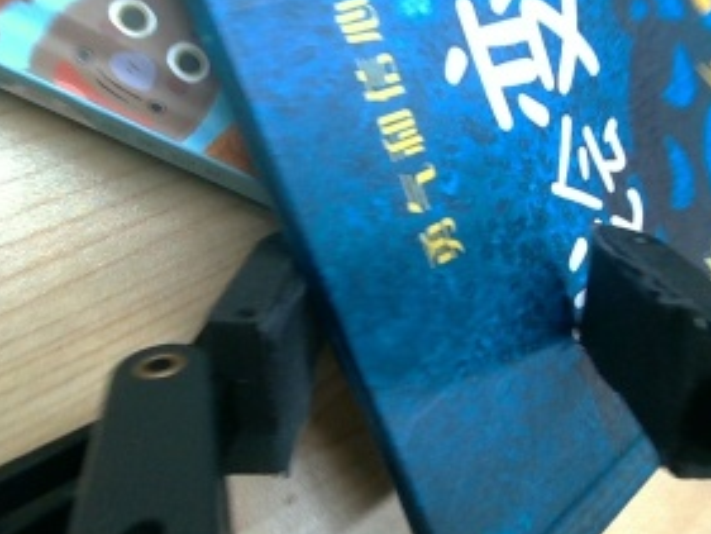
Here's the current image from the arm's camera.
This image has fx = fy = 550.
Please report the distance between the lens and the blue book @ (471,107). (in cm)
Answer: 9.1 cm
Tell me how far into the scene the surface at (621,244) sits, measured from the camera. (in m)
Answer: 0.089 m
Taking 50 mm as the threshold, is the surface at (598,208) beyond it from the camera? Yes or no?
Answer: yes
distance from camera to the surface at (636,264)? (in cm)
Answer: 8.2 cm
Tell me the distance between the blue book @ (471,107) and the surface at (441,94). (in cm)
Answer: 0.7 cm
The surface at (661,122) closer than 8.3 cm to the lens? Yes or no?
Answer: no
